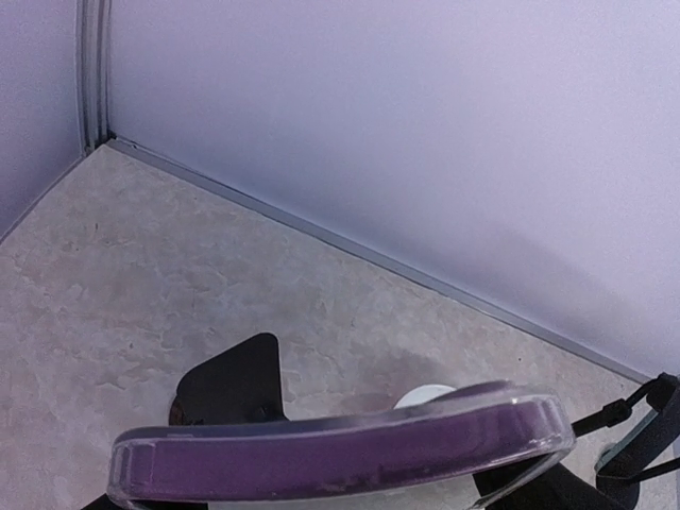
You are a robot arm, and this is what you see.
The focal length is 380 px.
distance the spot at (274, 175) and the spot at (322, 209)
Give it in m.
0.073 m.
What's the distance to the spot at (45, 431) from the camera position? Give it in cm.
21.5 cm.
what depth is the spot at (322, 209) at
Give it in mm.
468 mm.
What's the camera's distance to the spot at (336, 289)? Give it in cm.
41.7 cm.
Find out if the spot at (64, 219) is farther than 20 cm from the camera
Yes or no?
Yes.
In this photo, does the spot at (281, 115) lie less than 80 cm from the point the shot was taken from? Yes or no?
Yes.
